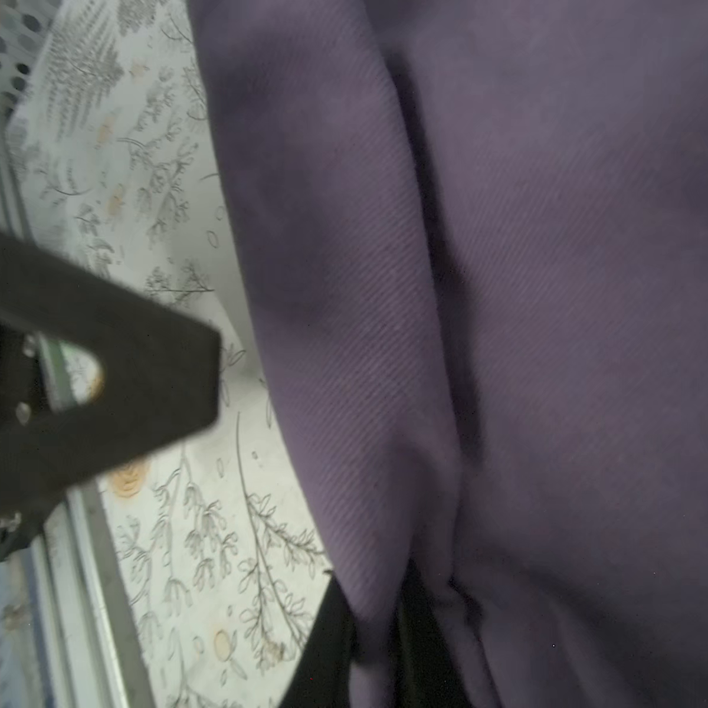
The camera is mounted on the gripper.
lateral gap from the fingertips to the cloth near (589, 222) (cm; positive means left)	-4.2
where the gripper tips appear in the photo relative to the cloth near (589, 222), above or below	below
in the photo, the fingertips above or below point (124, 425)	below
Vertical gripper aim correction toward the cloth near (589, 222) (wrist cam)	up
